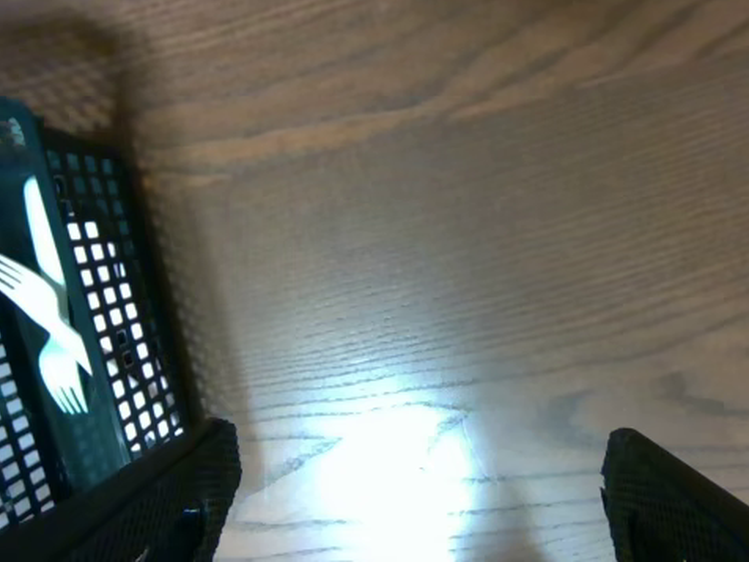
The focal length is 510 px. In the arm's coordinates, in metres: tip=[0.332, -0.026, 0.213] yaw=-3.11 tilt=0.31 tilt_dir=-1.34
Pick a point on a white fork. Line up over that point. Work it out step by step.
White fork: at (10, 277)
Going straight down, the gripper lands at: (441, 288)
Error right in the image: about -0.271 m
Error up in the image: about 0.004 m
Image right, in the arm's axes = (cos(yaw), sin(yaw)) = (cos(-3.11), sin(-3.11)) = (-1.000, -0.032)
Image up, in the arm's axes = (-sin(yaw), cos(yaw)) = (0.032, -1.000)
Move = error right * image right + error up * image up = -0.271 * (-1.000, -0.032) + 0.004 * (0.032, -1.000) = (0.271, 0.005) m
Target = tip + move = (0.332, -0.026) + (0.271, 0.005) = (0.603, -0.021) m
Distance to move = sqrt(0.271^2 + 0.005^2) = 0.271 m
Lined up before moving (within 0.02 m)? 0.271 >= 0.02, so no
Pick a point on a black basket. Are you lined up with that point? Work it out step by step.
Black basket: at (10, 454)
Going straight down, the gripper lands at: (441, 288)
Error right in the image: about -0.269 m
Error up in the image: about -0.107 m
Image right, in the arm's axes = (cos(yaw), sin(yaw)) = (cos(-3.11), sin(-3.11)) = (-1.000, -0.032)
Image up, in the arm's axes = (-sin(yaw), cos(yaw)) = (0.032, -1.000)
Move = error right * image right + error up * image up = -0.269 * (-1.000, -0.032) + (-0.107) * (0.032, -1.000) = (0.266, 0.116) m
Target = tip + move = (0.332, -0.026) + (0.266, 0.116) = (0.598, 0.090) m
Distance to move = sqrt(0.266^2 + 0.116^2) = 0.290 m
Lined up (within 0.02 m)? 0.290 >= 0.02, so no
